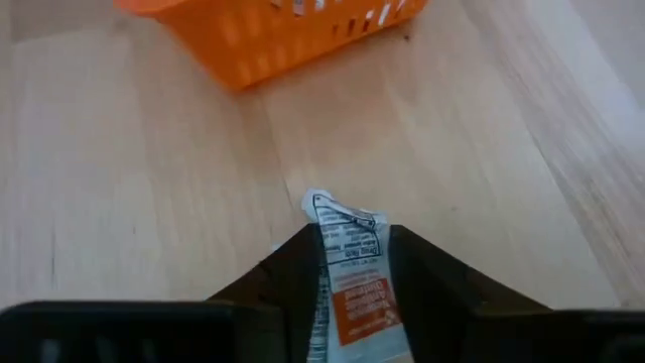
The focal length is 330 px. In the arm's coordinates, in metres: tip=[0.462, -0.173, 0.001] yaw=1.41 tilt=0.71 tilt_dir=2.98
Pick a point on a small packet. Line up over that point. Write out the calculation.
Small packet: at (348, 287)
Spot straight below the gripper: (355, 242)
Offset right in the image ≈ -0.003 m
Offset up in the image ≈ -0.016 m
Image right, in the arm's axes = (cos(yaw), sin(yaw)) = (cos(1.41), sin(1.41)) = (0.160, 0.987)
Image up, in the arm's axes = (-sin(yaw), cos(yaw)) = (-0.987, 0.160)
Move = offset right * image right + offset up * image up = -0.003 * (0.160, 0.987) + (-0.016) * (-0.987, 0.160) = (0.015, -0.006) m
New position = tip + move = (0.462, -0.173) + (0.015, -0.006) = (0.477, -0.179) m
Distance to move = sqrt(0.015^2 + (-0.006)^2) = 0.016 m
Lined up to begin with (within 0.02 m)? 0.016 < 0.02, so yes
